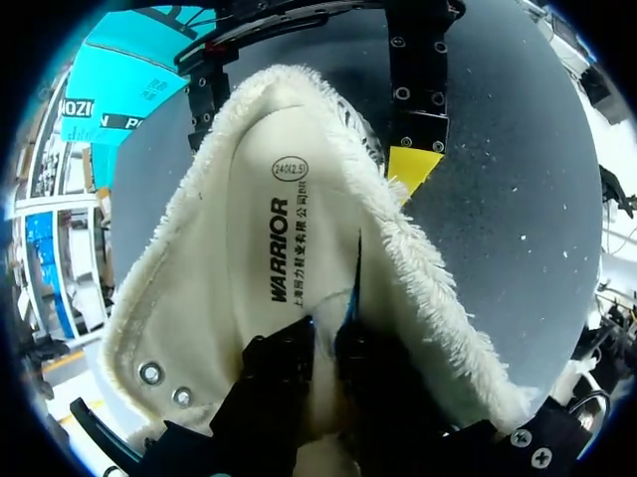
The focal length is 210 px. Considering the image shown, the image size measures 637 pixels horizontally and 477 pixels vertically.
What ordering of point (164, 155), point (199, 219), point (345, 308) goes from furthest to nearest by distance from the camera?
point (164, 155) → point (345, 308) → point (199, 219)

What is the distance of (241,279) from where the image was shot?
94 mm

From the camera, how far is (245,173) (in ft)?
0.288

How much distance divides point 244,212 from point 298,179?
29 millimetres

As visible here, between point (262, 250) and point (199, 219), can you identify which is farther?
point (262, 250)

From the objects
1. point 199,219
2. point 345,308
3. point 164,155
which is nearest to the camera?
point 199,219

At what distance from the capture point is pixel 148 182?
168mm

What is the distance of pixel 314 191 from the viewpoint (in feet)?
0.289

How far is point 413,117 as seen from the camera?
6.1cm

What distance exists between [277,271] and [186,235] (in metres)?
0.045

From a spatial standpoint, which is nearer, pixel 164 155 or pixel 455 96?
pixel 455 96

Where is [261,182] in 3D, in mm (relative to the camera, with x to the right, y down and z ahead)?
(-28, -28, 89)

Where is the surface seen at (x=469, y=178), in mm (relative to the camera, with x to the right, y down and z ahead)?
(73, -33, 84)

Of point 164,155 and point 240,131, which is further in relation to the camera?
point 164,155

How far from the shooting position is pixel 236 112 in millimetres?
70

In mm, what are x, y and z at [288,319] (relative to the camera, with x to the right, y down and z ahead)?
(-18, 37, 99)

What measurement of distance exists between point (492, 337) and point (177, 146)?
285mm

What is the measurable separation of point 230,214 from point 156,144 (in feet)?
0.621

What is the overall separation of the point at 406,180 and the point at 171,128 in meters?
0.224

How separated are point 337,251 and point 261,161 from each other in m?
0.054

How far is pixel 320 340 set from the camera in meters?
0.096

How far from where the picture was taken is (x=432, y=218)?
92 mm

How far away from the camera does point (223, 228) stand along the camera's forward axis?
0.288 ft
